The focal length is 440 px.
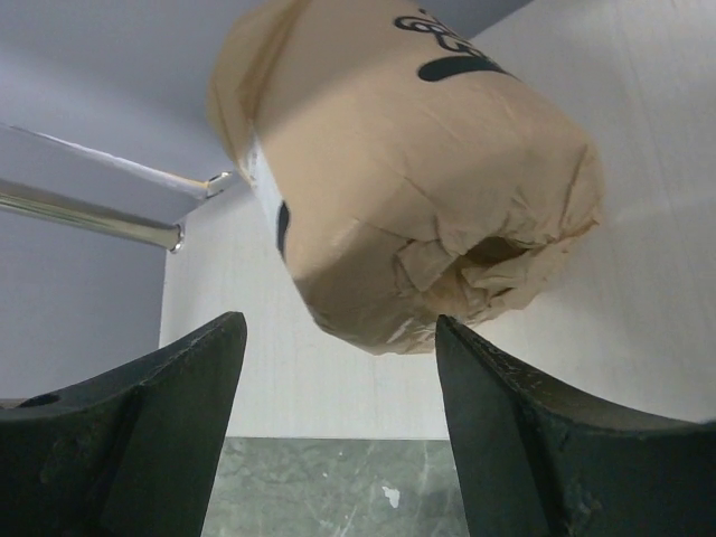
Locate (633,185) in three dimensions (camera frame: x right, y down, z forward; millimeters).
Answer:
(107, -33, 168)

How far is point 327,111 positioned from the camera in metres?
0.136

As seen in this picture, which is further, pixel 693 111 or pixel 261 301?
pixel 261 301

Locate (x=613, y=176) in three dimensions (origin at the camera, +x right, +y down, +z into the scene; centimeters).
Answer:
(10.3, -3.8, 17.4)

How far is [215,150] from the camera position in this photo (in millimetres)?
501

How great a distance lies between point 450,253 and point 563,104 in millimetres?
119

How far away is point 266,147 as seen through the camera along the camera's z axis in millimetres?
156

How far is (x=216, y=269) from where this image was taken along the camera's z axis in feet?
1.208

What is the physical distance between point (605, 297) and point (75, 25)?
0.397 metres

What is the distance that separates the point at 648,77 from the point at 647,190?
0.048 metres

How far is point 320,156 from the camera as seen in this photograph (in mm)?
133

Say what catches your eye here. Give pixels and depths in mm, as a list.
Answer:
- pale board (627, 280): 163 mm
- tan paper-towel roll (414, 190): 112 mm

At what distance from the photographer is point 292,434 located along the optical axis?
0.268 m

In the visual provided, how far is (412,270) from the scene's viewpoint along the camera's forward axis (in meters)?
0.127

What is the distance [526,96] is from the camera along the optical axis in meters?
0.119

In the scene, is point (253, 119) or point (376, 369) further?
point (376, 369)

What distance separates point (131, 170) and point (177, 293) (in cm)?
20.8

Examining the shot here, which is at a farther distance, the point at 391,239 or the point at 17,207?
the point at 17,207
